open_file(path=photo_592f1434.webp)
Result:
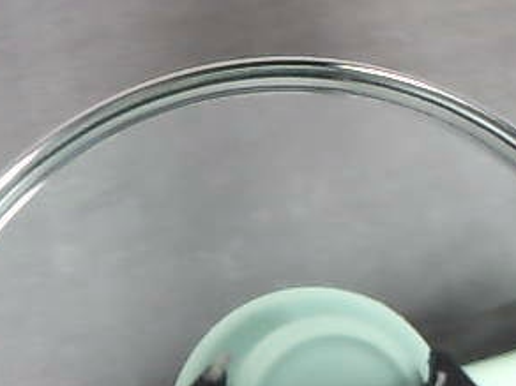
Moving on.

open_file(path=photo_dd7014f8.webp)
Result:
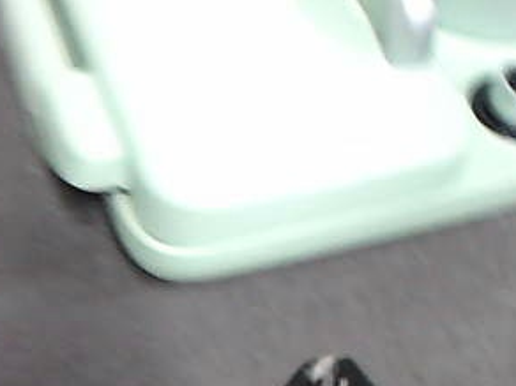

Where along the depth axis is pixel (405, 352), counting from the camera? 39.3 cm
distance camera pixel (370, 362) 38.6 cm
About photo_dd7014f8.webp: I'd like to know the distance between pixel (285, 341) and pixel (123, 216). 10.1 cm
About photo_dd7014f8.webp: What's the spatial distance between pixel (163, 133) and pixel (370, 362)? 15.1 cm
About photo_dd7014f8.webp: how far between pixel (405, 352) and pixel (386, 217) 7.0 cm
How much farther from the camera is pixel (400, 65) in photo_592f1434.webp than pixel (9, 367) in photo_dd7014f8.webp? 8.7 cm
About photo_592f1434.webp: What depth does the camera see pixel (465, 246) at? 39.9 cm
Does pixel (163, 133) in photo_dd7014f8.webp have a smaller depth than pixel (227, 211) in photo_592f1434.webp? yes
